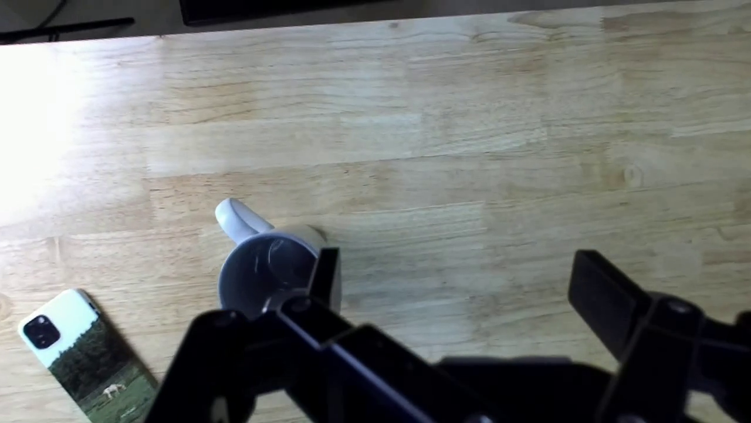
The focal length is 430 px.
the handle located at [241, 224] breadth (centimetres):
3.8
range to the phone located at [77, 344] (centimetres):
44.0
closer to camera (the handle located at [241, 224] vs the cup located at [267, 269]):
handle
